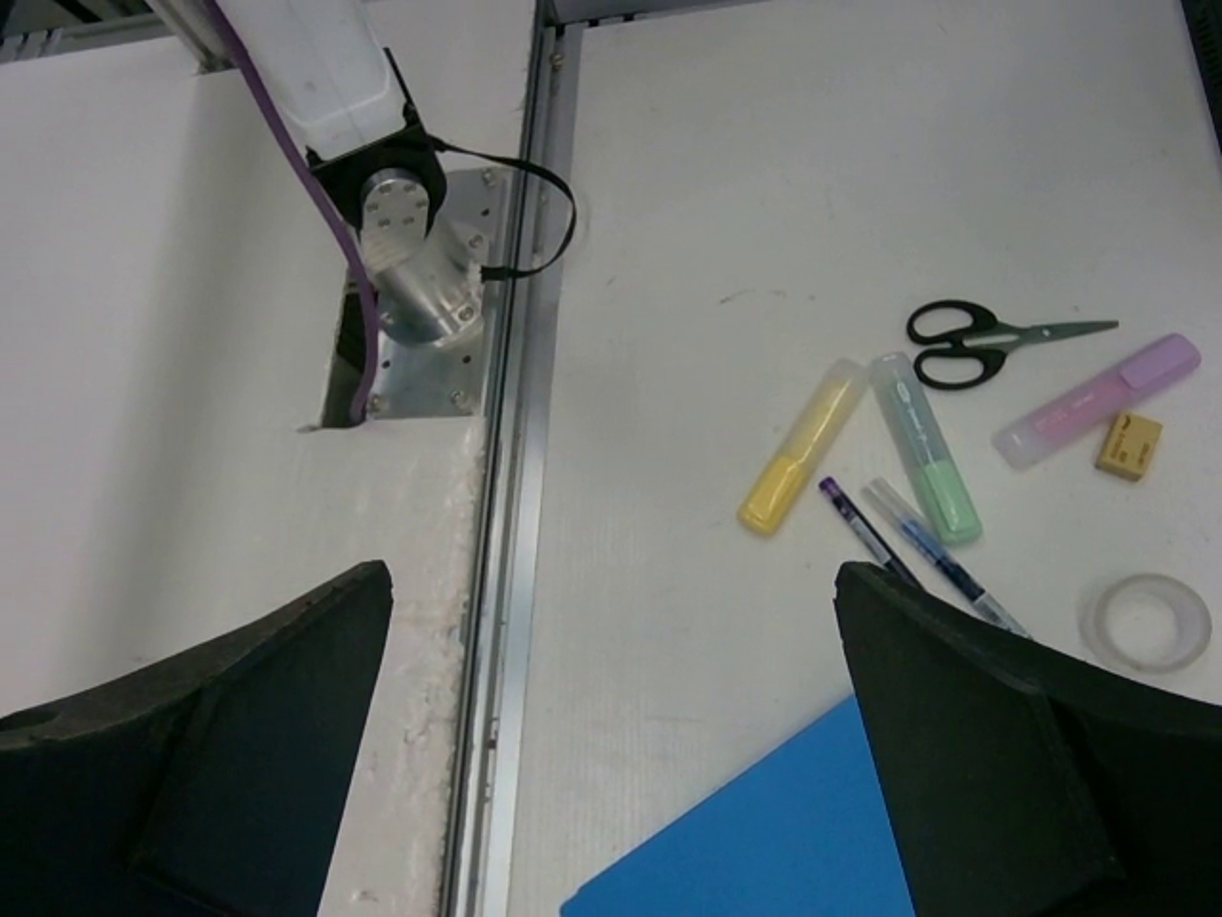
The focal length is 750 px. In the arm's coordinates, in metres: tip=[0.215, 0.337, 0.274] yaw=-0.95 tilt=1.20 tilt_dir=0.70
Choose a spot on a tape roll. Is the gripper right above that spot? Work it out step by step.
Tape roll: pixel (1148, 591)
Where the gripper would land: (721, 683)
Gap right in the image ≈ 0.211 m
Gap up in the image ≈ 0.035 m
Image right, in the arm's axes = (cos(yaw), sin(yaw)) = (cos(-0.95), sin(-0.95)) = (0.582, -0.813)
Image up, in the arm's axes = (-sin(yaw), cos(yaw)) = (0.813, 0.582)
Move = gap right × image right + gap up × image up = 0.211 × (0.582, -0.813) + 0.035 × (0.813, 0.582) = (0.151, -0.151) m
New position = tip + move = (0.215, 0.337) + (0.151, -0.151) = (0.366, 0.186) m
Length of the move = √(0.151² + (-0.151)²) = 0.214 m
Lined up (within 0.02 m)? 0.214 ≥ 0.02, so no
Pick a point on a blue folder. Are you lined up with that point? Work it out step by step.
Blue folder: pixel (791, 841)
Where the gripper would land: (721, 683)
Gap right in the image ≈ 0.030 m
Gap up in the image ≈ -0.078 m
Image right, in the arm's axes = (cos(yaw), sin(yaw)) = (cos(-0.95), sin(-0.95)) = (0.582, -0.813)
Image up, in the arm's axes = (-sin(yaw), cos(yaw)) = (0.813, 0.582)
Move = gap right × image right + gap up × image up = 0.030 × (0.582, -0.813) + (-0.078) × (0.813, 0.582) = (-0.046, -0.070) m
New position = tip + move = (0.215, 0.337) + (-0.046, -0.070) = (0.169, 0.267) m
Length of the move = √((-0.046)² + (-0.070)²) = 0.084 m
Lined up (within 0.02 m)? 0.084 ≥ 0.02, so no
